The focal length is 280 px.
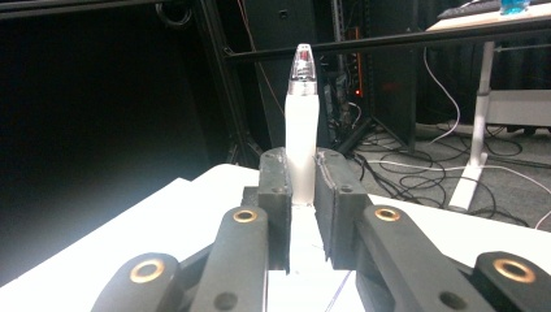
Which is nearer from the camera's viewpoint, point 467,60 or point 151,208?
point 151,208

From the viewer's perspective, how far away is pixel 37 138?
0.879m

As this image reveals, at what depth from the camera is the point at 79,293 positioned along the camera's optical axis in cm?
30.8

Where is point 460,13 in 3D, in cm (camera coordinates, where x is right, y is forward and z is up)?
(69.3, 104.6, 52.9)

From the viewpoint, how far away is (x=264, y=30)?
1.447m

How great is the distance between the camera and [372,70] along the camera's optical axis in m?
1.810

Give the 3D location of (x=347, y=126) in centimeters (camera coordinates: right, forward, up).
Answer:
(45.4, 176.6, 17.9)

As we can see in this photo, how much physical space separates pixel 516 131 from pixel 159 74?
1918 mm

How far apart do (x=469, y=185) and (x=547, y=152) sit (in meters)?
0.514

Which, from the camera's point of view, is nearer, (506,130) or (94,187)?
(94,187)

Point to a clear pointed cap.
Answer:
(303, 70)

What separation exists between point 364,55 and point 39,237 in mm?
1815

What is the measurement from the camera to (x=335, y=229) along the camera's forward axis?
0.254 ft

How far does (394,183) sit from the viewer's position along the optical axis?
4.626ft

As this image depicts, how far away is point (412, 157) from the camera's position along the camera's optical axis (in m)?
1.582

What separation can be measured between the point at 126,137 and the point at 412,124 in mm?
1283

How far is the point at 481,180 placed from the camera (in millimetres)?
1298

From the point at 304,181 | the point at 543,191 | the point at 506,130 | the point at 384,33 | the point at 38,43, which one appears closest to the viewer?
the point at 304,181
